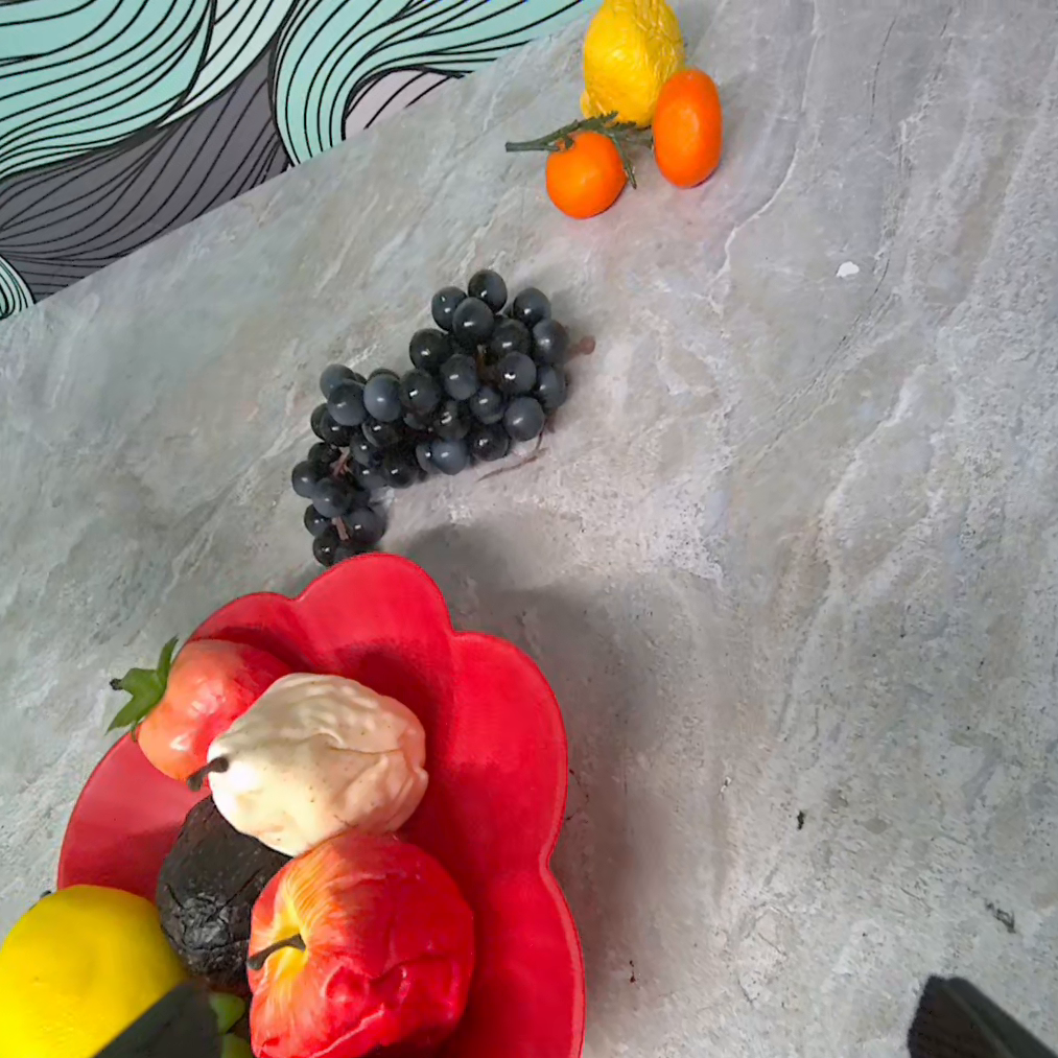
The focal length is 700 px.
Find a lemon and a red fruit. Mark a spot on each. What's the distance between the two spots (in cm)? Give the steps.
Lemon: at (86, 968), depth ≈ 25.0 cm
Red fruit: at (363, 916), depth ≈ 21.8 cm
Difference across the image ≈ 11.2 cm
Depth difference = 25.0 - 21.8 = 3.2 cm
Total distance = √(difference across the image² + depth difference²) = √(11.2² + 3.2²) = 11.6 cm
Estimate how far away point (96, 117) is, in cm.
54.4
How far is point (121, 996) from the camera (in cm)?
24.9
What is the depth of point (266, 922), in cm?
22.8
